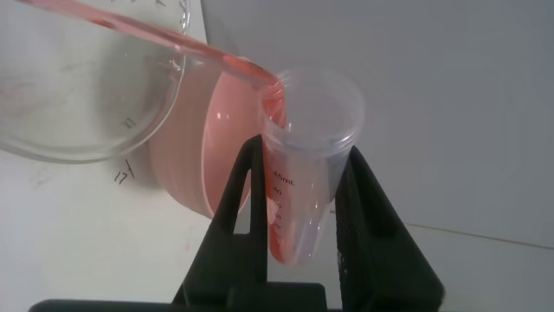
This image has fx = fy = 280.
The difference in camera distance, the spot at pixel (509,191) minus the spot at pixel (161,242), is 2.8 inches.
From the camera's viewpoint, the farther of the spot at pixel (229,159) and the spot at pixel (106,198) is the spot at pixel (229,159).
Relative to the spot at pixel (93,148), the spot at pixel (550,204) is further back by 6.4 inches.
